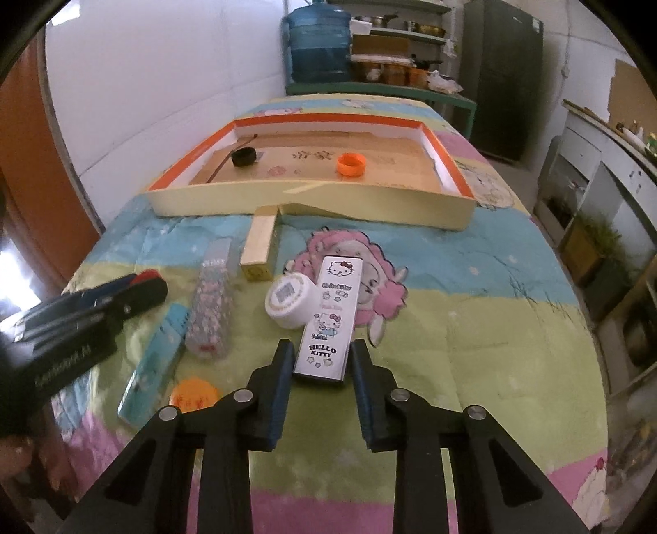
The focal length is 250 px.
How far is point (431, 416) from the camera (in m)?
0.064
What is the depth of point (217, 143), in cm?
30.2
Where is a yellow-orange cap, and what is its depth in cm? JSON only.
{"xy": [192, 394], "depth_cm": 10.2}
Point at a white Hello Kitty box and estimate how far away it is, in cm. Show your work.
Pixel: (327, 332)
Endpoints: (314, 314), (354, 322)
Span in pixels = √((354 − 314)² + (322 − 314)²) = 41 px
True span ≈ 2.1 cm
Depth = focal length × true span ÷ span in pixels = 250 × 2.1 ÷ 41 = 12.8 cm
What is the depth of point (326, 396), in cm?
11.3
